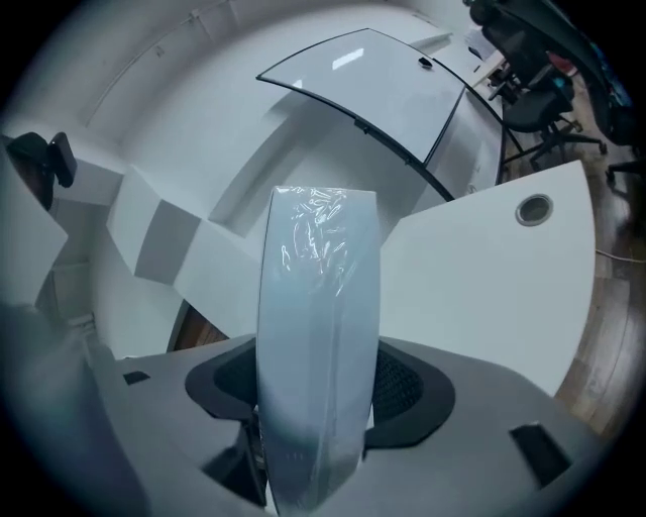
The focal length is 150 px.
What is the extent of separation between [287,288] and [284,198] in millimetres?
52

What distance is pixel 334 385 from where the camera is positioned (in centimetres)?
7.2

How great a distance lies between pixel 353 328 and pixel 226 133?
3.361 feet

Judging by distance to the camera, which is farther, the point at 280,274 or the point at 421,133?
the point at 421,133

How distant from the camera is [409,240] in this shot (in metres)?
0.453

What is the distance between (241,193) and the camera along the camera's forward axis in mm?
733

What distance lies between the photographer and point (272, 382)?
2.81 inches

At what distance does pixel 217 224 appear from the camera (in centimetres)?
65.7

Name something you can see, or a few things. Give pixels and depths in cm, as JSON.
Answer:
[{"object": "board", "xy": [318, 304], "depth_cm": 7.6}]

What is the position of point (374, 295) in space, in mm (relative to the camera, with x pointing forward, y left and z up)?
(78, -29, -19)

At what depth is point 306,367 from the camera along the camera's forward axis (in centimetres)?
7.2

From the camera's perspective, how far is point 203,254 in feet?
1.988

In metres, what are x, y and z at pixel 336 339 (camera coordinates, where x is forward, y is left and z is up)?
(0.074, -0.008, -0.042)

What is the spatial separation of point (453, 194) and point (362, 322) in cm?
126.3

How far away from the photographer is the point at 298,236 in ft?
0.265

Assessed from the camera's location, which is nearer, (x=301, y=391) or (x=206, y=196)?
(x=301, y=391)

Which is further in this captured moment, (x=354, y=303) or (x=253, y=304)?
(x=253, y=304)

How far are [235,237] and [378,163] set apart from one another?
2.933 ft
